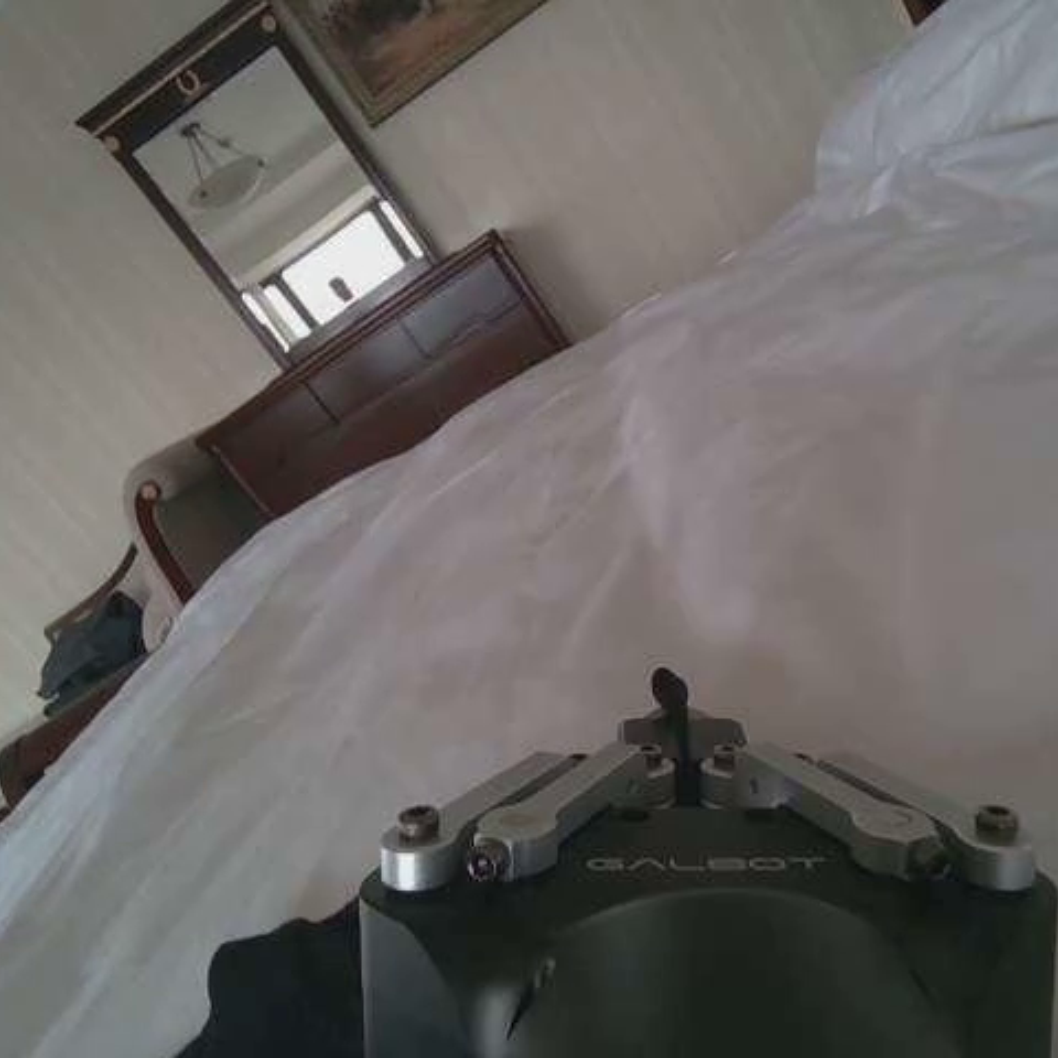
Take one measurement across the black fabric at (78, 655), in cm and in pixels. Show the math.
True size ≈ 37.8 cm
Opposite edges: (42, 680), (141, 614)
Size in pixels = √((141 - 42)² + (680 - 614)²) = 119 px
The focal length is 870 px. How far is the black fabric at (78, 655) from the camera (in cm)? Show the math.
Depth = focal length × true size / size in pixels = 870 × 37.8 / 119 = 276.4 cm
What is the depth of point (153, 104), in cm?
277.6
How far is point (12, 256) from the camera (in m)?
2.93
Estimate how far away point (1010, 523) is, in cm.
25.5
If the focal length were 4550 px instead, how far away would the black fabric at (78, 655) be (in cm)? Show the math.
Depth = focal length × true size / size in pixels = 4550 × 37.8 / 119 = 1445.3 cm
